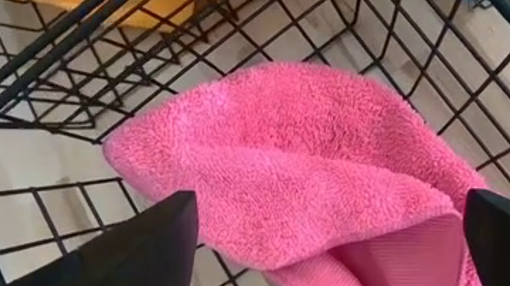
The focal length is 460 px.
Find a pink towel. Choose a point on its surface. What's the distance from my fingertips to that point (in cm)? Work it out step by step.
Where the fingertips would meet: pixel (333, 210), depth ≈ 10.9 cm
Pink towel: pixel (327, 179), depth ≈ 22.0 cm
Forward = object depth - fingertip depth = 22.0 - 10.9 = 11.1 cm
Right of the fingertips ≈ 0.8 cm
Down from the fingertips ≈ 0.4 cm
Total distance = √(forward² + right² + down²) = √(11.1² + 0.8² + 0.4²) = 11.1 cm
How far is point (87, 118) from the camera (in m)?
0.332
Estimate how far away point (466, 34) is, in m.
0.274
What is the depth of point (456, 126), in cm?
27.0
